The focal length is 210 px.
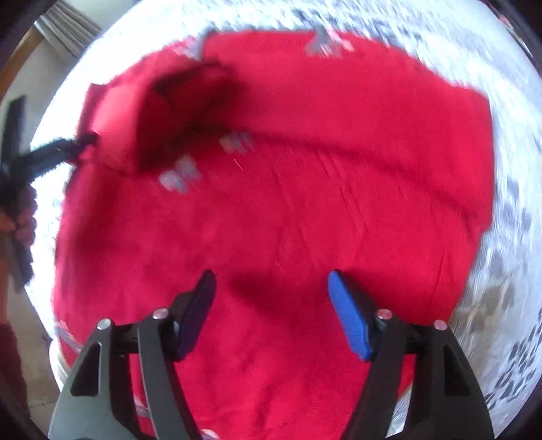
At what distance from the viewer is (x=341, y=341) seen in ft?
0.356

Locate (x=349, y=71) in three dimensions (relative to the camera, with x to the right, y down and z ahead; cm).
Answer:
(7.0, -13.6, 14.3)

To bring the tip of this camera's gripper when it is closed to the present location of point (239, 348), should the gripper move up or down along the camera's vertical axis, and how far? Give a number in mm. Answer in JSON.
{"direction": "down", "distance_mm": 46}

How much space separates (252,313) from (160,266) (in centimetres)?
7.5

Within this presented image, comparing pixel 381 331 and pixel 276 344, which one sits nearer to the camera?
pixel 381 331

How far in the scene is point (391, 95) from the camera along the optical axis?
5.15 inches

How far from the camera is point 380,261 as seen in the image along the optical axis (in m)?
0.113

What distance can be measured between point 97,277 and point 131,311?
2.33 inches

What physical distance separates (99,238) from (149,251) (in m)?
0.076

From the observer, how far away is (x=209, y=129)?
6.09 inches

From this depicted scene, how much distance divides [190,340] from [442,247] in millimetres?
155

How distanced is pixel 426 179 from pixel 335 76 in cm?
11.5

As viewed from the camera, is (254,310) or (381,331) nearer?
(381,331)

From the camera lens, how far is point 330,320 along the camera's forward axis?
11.3 cm

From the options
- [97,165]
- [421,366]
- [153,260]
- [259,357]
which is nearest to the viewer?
[421,366]

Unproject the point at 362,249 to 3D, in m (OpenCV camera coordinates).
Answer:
(0.055, 0.017, 0.117)

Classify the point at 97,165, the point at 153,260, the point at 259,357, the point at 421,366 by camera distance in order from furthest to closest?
the point at 97,165 > the point at 153,260 > the point at 259,357 > the point at 421,366

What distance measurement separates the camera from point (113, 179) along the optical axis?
160 mm

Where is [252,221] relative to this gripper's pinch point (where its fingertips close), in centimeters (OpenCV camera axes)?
(-1.3, -3.7, 0.4)

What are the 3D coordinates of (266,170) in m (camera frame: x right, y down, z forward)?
(-0.004, -0.036, 0.139)

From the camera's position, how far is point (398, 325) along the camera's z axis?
0.210 feet

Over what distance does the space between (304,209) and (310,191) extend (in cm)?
1.3

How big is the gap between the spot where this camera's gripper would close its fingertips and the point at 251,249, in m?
0.024

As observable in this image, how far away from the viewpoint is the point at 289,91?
5.75 inches

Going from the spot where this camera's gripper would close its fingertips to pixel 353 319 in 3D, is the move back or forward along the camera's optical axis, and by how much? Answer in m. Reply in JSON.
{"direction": "back", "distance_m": 0.051}

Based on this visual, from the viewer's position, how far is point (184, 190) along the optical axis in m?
0.144

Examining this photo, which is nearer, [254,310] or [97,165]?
[254,310]
